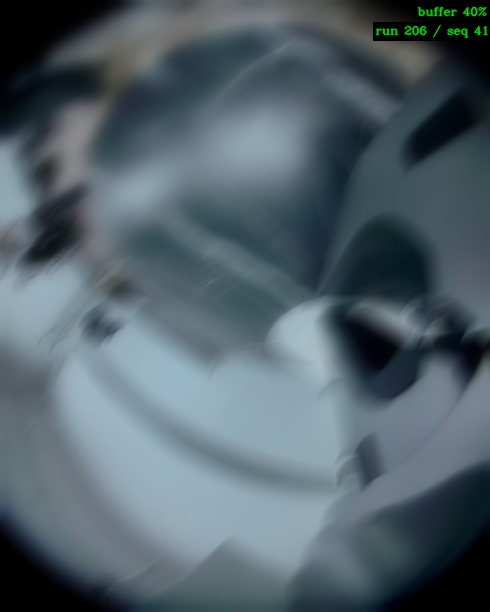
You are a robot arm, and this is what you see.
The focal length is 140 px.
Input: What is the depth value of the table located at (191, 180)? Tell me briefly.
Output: The camera is 11.9 cm from the table located at (191, 180).
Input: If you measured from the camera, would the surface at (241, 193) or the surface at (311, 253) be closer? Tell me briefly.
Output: The surface at (241, 193) is nearer the lens.
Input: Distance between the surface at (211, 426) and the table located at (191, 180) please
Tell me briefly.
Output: approx 150.3 cm
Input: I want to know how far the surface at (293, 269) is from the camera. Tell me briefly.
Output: Maybe 17.7 cm.
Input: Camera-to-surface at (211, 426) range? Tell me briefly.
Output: Roughly 101.4 cm.
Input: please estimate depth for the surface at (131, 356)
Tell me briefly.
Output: 161.8 cm from the camera.
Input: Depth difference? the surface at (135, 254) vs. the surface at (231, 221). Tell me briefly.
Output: Estimated 10.1 cm.
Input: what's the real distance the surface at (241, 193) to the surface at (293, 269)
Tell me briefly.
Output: Straight line: 10.6 cm.
